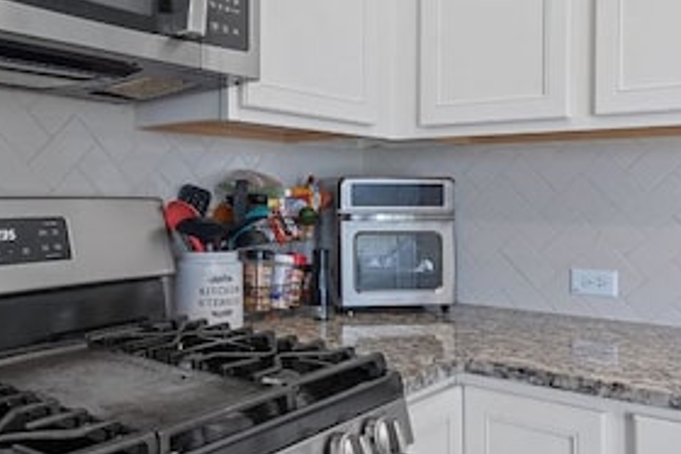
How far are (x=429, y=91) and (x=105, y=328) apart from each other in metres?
0.97

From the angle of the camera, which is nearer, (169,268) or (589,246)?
(169,268)

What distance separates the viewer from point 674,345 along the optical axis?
171 centimetres

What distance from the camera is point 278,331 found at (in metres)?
1.75

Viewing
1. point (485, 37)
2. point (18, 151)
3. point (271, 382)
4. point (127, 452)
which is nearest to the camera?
point (127, 452)

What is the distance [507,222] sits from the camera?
7.05 feet

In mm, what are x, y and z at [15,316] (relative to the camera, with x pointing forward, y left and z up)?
(1327, 587, -162)

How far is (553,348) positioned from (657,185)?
56 centimetres

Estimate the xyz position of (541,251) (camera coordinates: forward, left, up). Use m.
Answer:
(2.09, -0.53, -0.06)

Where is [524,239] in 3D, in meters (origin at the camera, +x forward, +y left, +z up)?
(2.12, -0.49, -0.03)

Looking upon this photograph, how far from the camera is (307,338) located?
1.69 metres

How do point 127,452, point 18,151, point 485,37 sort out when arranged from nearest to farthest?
point 127,452 < point 18,151 < point 485,37

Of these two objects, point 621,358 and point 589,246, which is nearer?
point 621,358

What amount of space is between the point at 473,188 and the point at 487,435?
83 cm

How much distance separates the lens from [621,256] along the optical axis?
1978mm

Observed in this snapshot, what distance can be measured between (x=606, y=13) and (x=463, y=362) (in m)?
0.80

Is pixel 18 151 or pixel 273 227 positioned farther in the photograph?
pixel 273 227

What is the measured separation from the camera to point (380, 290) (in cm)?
197

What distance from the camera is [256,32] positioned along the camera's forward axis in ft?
4.64

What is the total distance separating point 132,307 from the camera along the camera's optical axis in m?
1.54

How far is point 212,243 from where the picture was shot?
5.61 ft

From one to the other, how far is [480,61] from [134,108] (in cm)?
82

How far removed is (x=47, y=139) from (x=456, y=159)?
1.18 metres
